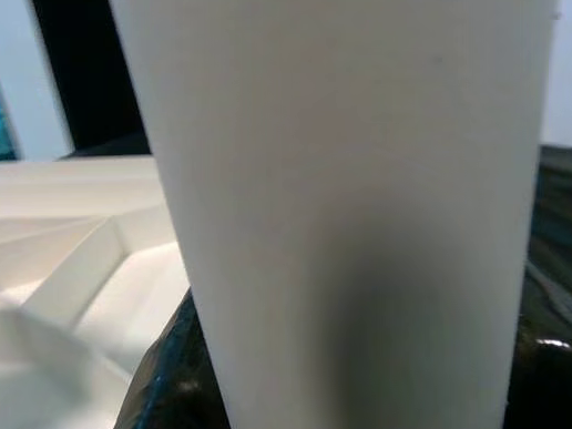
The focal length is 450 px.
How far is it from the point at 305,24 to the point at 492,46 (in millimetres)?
19

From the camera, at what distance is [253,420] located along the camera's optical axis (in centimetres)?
5.8

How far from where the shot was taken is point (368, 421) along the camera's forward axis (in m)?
0.06

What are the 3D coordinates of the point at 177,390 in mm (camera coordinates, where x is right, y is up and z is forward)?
(-14, -22, 58)

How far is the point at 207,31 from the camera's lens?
0.04 metres

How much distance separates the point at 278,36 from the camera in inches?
1.60

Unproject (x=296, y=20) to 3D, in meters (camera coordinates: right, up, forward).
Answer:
(0.001, 0.018, 0.040)

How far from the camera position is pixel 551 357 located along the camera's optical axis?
0.186 ft

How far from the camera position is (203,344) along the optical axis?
0.203ft

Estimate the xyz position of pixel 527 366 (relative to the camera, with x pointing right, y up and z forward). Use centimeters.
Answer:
(3.1, -2.0, 5.8)

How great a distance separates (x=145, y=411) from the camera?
5.7 cm

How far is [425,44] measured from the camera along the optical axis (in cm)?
4.1

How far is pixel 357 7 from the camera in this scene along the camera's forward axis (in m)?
0.04
